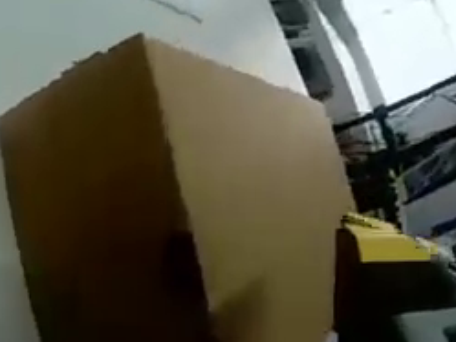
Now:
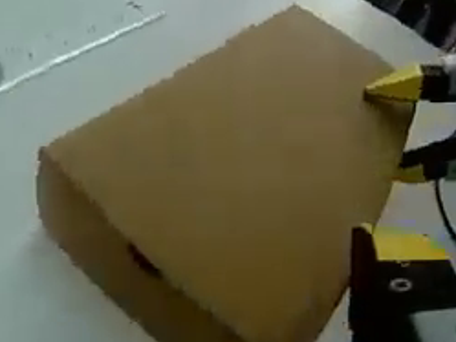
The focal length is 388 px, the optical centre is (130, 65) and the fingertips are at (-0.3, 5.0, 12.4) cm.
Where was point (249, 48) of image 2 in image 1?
[267, 97]
